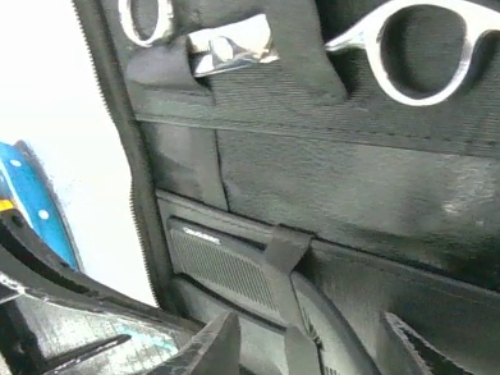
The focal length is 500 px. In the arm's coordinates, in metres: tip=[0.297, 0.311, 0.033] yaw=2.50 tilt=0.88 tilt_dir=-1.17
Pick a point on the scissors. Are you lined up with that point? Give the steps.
Scissors: pixel (429, 44)
Where the gripper would land if lowered straight down: (327, 315)
Offset right in the image ≈ 0.026 m
Offset up in the image ≈ 0.078 m
Image right, in the arm's axes = (cos(yaw), sin(yaw)) = (cos(2.50), sin(2.50)) = (-0.801, 0.598)
Image up, in the arm's axes = (-sin(yaw), cos(yaw)) = (-0.598, -0.801)
Move = offset right × image right + offset up × image up = 0.026 × (-0.801, 0.598) + 0.078 × (-0.598, -0.801) = (-0.067, -0.047) m
Target = tip + move = (0.297, 0.311) + (-0.067, -0.047) = (0.230, 0.264) m
Distance to move = √((-0.067)² + (-0.047)²) = 0.082 m
Lined up (within 0.02 m)? 0.082 ≥ 0.02, so no
